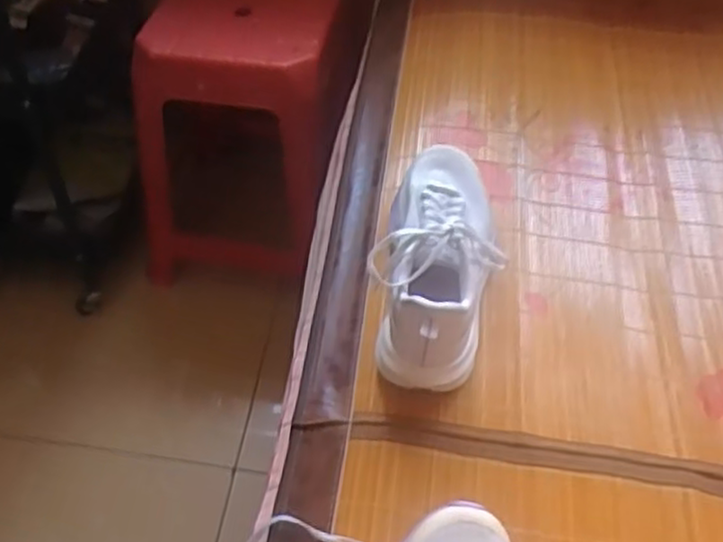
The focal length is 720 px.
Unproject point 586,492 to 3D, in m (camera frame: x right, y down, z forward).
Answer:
(0.176, 0.175, 0.577)

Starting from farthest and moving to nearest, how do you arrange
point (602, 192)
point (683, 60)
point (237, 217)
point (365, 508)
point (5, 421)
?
point (237, 217) → point (5, 421) → point (683, 60) → point (602, 192) → point (365, 508)

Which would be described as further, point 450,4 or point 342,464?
point 450,4

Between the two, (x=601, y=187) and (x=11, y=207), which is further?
(x=11, y=207)

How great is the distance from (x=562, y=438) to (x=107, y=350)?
99.8 centimetres

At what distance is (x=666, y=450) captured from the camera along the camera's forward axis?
0.612 meters

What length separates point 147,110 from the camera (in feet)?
3.700

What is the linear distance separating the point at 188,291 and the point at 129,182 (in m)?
0.252

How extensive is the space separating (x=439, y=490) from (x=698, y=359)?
291 millimetres

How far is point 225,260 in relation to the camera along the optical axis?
149.2 cm

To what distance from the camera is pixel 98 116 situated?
1.474 metres

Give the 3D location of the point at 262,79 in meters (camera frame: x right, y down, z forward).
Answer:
(-0.150, -0.290, 1.083)

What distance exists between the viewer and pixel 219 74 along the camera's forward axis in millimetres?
1082

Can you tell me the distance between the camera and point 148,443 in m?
1.368

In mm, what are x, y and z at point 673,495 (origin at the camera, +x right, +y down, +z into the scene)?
(245, 178, 582)

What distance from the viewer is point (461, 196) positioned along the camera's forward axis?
2.319 feet

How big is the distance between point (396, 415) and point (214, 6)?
802mm

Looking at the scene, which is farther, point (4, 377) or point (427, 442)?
point (4, 377)

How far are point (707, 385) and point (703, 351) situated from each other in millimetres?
41

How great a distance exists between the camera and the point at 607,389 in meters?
0.650

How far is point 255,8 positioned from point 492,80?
0.432 m

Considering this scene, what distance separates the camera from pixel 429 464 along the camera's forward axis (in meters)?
0.581

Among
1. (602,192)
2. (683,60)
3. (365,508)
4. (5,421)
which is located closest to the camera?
(365,508)
